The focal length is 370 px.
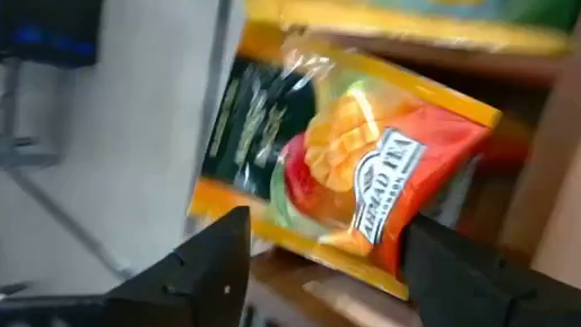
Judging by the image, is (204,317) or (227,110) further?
(227,110)

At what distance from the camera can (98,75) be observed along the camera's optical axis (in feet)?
6.793

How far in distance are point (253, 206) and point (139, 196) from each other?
6.044 ft

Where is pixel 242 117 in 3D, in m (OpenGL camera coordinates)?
(-0.017, 0.017, -0.132)

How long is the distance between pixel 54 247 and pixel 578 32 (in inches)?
117.66

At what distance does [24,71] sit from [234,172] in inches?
127.31

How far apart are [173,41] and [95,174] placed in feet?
3.207

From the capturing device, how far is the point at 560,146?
0.118 meters

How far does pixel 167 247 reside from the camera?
166.7 cm

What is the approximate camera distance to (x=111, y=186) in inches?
78.47

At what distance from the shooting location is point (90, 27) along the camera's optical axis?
201.3 centimetres

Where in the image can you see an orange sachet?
(384, 174)

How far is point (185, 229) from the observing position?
158.0 centimetres

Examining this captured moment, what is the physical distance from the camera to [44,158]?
96.34 inches

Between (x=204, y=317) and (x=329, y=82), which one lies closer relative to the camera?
(x=204, y=317)

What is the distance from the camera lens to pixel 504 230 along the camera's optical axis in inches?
4.93

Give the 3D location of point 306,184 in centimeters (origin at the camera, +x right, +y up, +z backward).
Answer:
(0.5, -0.7, -11.9)

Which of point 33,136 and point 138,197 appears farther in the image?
point 33,136
